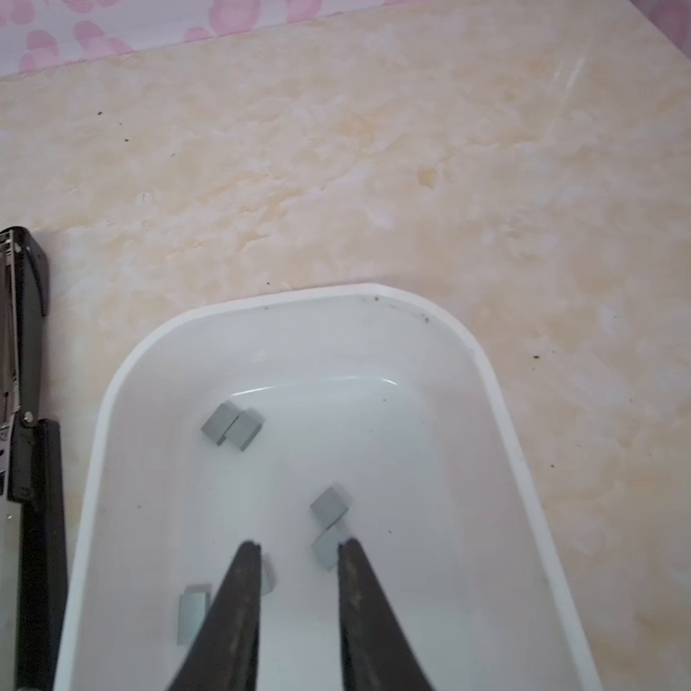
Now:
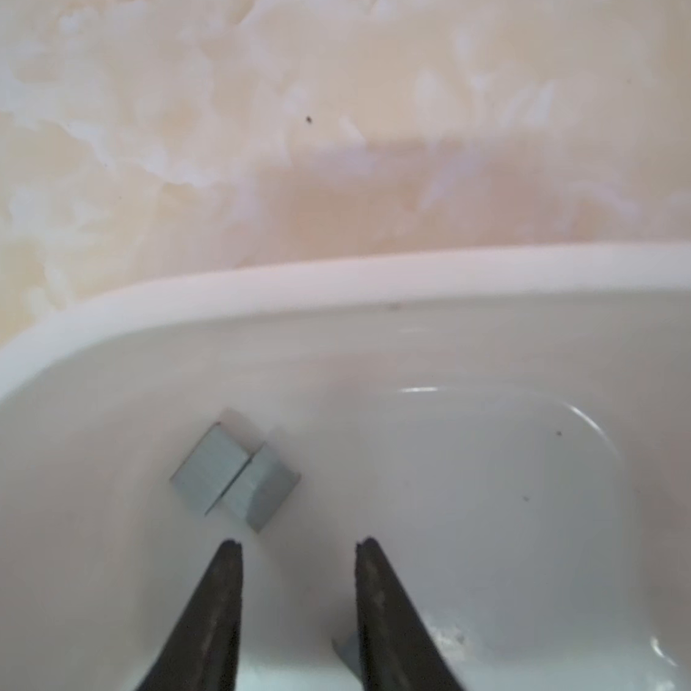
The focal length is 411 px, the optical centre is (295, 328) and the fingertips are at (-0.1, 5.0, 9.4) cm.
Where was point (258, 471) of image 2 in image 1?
[241, 422]
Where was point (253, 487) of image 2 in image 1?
[239, 429]
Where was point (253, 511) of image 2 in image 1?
[240, 441]
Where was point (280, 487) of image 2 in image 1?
[252, 428]
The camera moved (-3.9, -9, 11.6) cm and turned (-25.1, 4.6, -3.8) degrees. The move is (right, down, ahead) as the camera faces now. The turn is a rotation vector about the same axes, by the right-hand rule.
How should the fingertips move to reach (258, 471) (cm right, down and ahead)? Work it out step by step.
In image 1: (241, 422)
Lens distortion: small
Without the rotation = (241, 422) rotated by (25.1, -4.6, 3.8) degrees = (206, 234)
Parallax in y = 234 − 471 = -237 px
Pixels from centre = 234 − 328 = -94 px
Depth = (focal length × move down − pixels from centre × move ahead) / parallax = (411 × (-9) − (-94) × 11.6) / (-237) = (-3699 − (-1090.4)) / (-237) = -2608.6 / (-237) = 11.0 cm
Right of the camera ≈ -1.0 cm
Down from the camera ≈ 3.6 cm
Offset = (right, down, depth) − fingertips = (-1.0, 3.6, 11.0) − (-0.1, 5.0, 9.4) = (-0.9, -1.4, 1.6) cm
Between the fingers? no
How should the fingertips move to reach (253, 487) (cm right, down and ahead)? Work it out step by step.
In image 1: (239, 429)
Lens distortion: small
Without the rotation = (239, 429) rotated by (25.1, -4.6, 3.8) degrees = (204, 241)
Parallax in y = 241 − 487 = -246 px
Pixels from centre = 241 − 328 = -87 px
Depth = (focal length × move down − pixels from centre × move ahead) / parallax = (411 × (-9) − (-87) × 11.6) / (-246) = (-3699 − (-1009.2)) / (-246) = -2689.8 / (-246) = 10.9 cm
Right of the camera ≈ -1.1 cm
Down from the camera ≈ 3.9 cm
Offset = (right, down, depth) − fingertips = (-1.1, 3.9, 10.9) − (-0.1, 5.0, 9.4) = (-1.0, -1.1, 1.5) cm
Between the fingers? no
